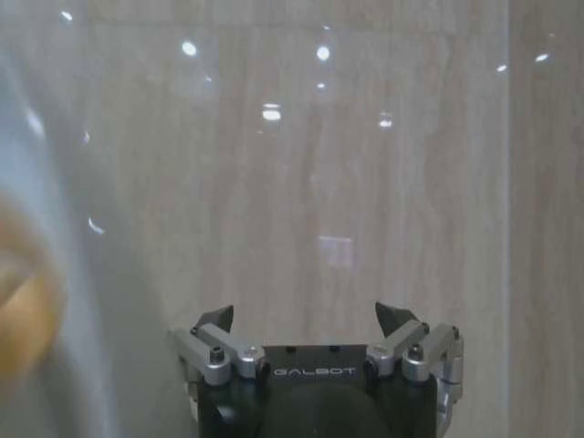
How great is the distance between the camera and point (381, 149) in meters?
0.459

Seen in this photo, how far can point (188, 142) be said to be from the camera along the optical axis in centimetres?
47.0

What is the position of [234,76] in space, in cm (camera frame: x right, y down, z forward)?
(-10.2, -17.6, 47.6)

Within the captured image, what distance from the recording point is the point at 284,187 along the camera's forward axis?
461 millimetres

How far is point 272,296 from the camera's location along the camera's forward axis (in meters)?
0.453

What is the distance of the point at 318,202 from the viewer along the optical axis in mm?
459

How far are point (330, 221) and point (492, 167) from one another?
251 millimetres

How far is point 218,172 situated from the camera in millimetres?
465

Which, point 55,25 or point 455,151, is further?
point 55,25

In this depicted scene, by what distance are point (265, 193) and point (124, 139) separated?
0.781 ft

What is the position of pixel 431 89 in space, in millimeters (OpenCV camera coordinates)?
(208, -155, 463)

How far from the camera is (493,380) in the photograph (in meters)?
0.436

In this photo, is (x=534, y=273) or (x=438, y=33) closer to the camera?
(x=534, y=273)

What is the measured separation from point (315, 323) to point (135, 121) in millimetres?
373

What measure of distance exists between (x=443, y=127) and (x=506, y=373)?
290 mm

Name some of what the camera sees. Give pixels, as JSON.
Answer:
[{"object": "lid", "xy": [55, 182]}]

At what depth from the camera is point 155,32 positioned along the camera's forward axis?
0.484m
